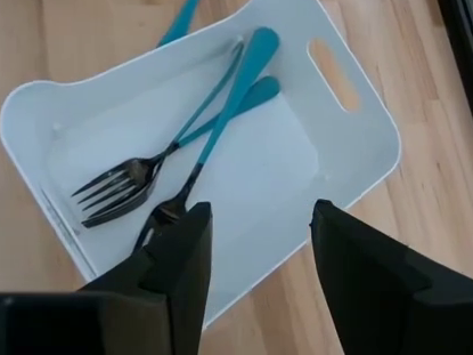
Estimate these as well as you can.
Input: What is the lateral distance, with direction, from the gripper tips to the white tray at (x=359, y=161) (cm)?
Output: right: 7.7 centimeters
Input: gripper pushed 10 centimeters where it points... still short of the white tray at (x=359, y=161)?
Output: yep
